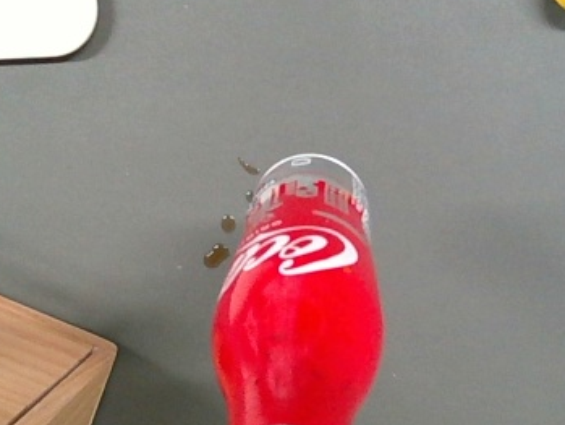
[INFO] camera depth of point (284, 145) (cm): 46.7
[INFO] point (144, 176) observed depth (cm): 48.2
[INFO] closer: point (233, 125) or point (285, 286): point (285, 286)
